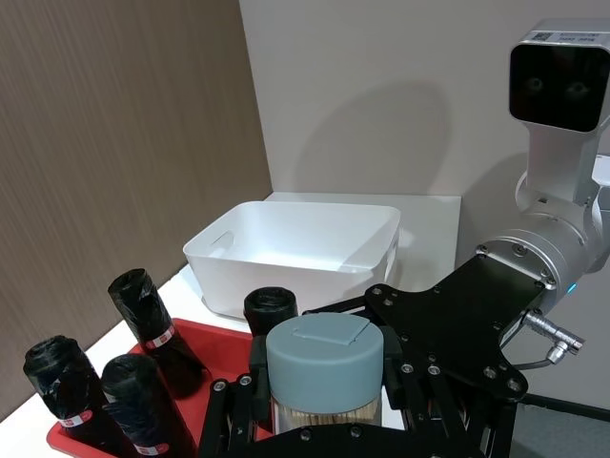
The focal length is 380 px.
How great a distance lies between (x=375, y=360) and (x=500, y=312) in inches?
3.24

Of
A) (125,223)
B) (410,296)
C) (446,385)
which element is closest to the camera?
(446,385)

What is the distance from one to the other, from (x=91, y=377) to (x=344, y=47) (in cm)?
76.6

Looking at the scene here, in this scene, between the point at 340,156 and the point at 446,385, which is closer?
the point at 446,385

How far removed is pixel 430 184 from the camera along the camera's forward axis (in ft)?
2.93

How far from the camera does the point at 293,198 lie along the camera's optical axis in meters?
1.00

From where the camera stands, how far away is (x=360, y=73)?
834 millimetres

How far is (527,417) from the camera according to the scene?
44.10 inches

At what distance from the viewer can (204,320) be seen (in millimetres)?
588

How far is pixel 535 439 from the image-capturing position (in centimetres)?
106.1

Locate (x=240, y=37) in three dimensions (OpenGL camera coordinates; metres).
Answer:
(-0.155, 0.437, -0.874)

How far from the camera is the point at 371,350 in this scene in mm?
154

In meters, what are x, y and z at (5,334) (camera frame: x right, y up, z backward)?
(-0.371, -0.135, -0.458)

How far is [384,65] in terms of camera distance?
80.9cm

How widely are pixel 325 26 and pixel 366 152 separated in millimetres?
294

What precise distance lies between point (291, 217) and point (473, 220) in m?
0.48

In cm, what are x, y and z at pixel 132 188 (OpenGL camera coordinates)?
(-28.9, 6.0, -62.2)

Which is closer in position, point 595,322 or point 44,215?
point 44,215

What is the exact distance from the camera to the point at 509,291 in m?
0.21

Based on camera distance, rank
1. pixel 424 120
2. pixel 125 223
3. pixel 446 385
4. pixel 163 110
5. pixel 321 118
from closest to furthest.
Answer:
pixel 446 385, pixel 125 223, pixel 163 110, pixel 424 120, pixel 321 118

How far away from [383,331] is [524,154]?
77.7 centimetres

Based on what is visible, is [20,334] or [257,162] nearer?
[20,334]

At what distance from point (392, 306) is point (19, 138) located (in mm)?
502
